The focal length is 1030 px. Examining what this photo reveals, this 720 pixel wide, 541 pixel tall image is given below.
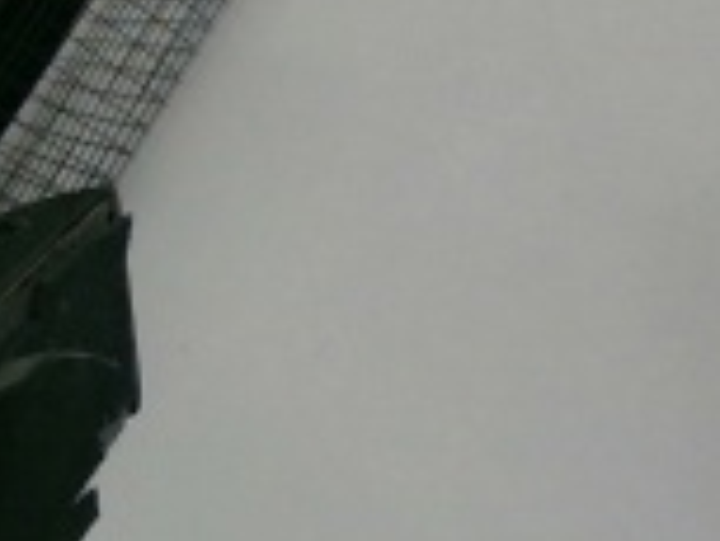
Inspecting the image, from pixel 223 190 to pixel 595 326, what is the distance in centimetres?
18.0

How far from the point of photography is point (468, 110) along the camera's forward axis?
11.47 inches

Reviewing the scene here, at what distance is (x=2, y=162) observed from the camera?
520 mm

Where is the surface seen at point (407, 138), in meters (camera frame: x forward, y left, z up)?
(0.306, -0.015, 0.040)

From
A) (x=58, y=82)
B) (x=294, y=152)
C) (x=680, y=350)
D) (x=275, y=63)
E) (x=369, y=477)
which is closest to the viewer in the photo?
(x=680, y=350)

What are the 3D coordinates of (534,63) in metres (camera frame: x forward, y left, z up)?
(0.280, -0.049, 0.058)

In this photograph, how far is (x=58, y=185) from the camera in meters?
0.47

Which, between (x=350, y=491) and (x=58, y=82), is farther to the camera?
(x=58, y=82)

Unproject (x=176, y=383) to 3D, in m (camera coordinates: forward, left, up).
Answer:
(0.335, 0.056, -0.035)

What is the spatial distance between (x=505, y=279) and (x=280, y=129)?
137mm

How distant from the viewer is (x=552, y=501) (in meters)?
0.21

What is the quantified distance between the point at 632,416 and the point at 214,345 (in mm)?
158

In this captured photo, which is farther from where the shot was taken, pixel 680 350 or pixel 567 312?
pixel 567 312

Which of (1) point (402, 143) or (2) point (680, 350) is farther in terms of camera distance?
(1) point (402, 143)

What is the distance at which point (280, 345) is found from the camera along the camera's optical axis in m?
0.30

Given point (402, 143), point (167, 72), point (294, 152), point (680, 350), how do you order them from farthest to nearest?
point (167, 72), point (294, 152), point (402, 143), point (680, 350)

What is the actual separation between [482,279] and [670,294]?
55 millimetres

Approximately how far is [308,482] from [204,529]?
4.0cm

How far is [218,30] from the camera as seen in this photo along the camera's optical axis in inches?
17.01

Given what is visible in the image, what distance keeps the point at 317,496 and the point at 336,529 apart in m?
0.01

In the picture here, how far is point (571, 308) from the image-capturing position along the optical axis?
0.761 ft

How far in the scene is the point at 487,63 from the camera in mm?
295

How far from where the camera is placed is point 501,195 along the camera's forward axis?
10.45 inches
